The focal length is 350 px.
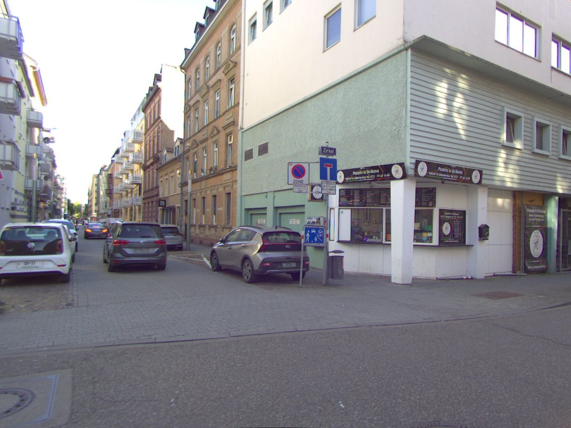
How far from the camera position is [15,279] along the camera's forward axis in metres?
8.88

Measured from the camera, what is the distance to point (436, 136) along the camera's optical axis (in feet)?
33.8

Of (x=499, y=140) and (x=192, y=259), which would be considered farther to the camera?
(x=192, y=259)

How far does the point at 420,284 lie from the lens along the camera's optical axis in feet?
32.0

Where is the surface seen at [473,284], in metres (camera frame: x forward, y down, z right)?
(9.62, 1.85, 5.09)

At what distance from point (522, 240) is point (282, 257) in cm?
985

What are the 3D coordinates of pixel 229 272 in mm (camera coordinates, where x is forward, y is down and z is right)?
(11001, 1766, -1763)

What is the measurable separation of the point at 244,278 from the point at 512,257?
33.8 ft

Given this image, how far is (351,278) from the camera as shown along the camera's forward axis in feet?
34.0

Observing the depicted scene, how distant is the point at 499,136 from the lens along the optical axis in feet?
38.7

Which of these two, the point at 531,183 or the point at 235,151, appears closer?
the point at 531,183

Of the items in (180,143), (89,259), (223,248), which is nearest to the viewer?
(223,248)

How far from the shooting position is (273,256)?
359 inches

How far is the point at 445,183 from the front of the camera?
11.3 m

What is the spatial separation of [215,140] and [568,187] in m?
18.4

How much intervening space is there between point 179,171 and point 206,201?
789 cm

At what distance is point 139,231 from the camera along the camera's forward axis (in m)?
10.8

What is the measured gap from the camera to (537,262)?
13776 millimetres

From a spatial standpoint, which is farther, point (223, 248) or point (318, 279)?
point (223, 248)

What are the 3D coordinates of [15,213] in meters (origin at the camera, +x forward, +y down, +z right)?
(25.54, -0.04, -19.99)

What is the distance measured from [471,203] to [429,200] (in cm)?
166

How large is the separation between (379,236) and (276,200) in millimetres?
5451

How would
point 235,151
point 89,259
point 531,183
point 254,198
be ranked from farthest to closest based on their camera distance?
point 235,151 > point 254,198 > point 89,259 > point 531,183
